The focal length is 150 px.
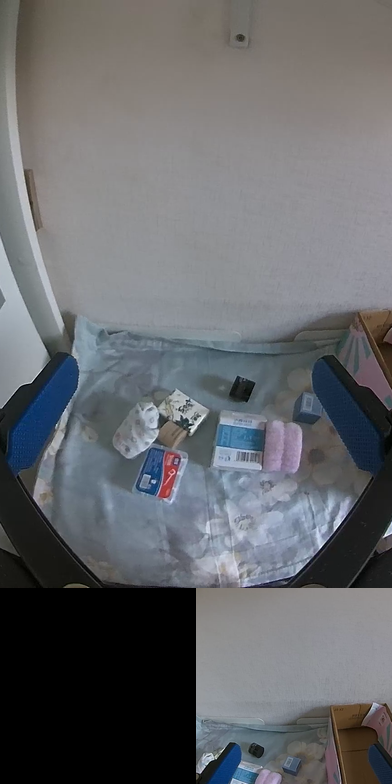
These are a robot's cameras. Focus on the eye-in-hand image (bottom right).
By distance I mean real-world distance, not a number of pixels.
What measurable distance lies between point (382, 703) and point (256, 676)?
353mm

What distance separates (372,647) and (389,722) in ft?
0.72

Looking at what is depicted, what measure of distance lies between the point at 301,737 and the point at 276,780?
0.17 metres

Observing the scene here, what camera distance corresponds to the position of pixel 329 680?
358mm

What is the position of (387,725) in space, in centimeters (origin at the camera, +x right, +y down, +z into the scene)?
(26.8, 10.9, 36.1)

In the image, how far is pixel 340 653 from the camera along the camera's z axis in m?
0.32

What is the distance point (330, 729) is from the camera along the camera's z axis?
37.3 centimetres

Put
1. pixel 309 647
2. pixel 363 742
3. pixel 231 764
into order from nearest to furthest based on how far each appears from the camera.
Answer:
pixel 231 764 → pixel 309 647 → pixel 363 742

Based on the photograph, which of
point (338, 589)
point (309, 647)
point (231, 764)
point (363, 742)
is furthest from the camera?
point (363, 742)

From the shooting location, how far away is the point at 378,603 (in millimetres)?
246

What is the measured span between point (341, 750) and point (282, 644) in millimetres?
317

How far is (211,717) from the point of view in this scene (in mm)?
467

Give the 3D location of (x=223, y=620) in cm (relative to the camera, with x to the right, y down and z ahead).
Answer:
(-16.3, -15.4, 30.0)

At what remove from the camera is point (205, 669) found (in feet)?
1.22

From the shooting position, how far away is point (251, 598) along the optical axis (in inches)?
10.79

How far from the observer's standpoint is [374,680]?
33.9 centimetres

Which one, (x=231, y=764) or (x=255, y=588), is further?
(x=255, y=588)

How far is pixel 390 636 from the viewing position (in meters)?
0.27

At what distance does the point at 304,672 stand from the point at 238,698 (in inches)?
8.27

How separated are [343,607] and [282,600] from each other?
125 mm

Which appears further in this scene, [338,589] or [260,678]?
[260,678]

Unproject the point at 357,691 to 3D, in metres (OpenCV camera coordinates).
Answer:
(0.162, 0.011, 0.363)

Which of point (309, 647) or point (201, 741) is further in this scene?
point (201, 741)
